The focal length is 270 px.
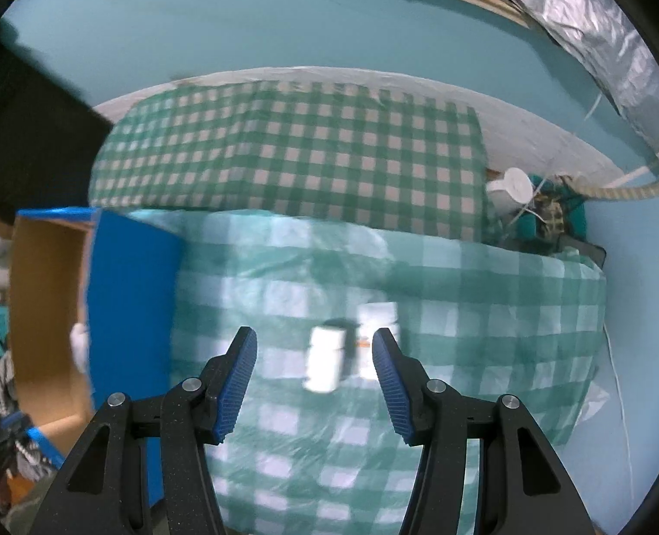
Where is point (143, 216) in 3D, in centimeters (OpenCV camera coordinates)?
(-20.1, -5.6, 23.6)

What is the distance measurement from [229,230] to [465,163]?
566mm

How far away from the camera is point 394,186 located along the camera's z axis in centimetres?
56.7

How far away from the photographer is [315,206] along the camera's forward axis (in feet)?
1.843

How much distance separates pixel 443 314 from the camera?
21.1cm

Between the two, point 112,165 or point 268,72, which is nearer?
point 268,72

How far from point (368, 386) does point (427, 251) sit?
125 mm

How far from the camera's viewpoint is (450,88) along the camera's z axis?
20.34 inches

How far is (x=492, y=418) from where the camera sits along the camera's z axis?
0.066 meters

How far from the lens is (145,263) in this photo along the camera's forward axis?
0.589 ft

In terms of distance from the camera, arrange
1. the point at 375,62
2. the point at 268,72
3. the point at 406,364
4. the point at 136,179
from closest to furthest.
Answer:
the point at 406,364 < the point at 375,62 < the point at 268,72 < the point at 136,179

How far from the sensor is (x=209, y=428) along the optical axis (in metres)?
0.061

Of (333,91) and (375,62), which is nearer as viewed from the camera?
(375,62)

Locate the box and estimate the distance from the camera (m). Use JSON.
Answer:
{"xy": [131, 312], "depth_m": 0.164}

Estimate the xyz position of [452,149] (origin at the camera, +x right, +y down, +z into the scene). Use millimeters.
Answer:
(300, -282, 552)

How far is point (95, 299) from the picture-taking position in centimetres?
12.5

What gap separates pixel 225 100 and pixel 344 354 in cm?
73.3

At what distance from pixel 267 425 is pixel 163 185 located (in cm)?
67.3
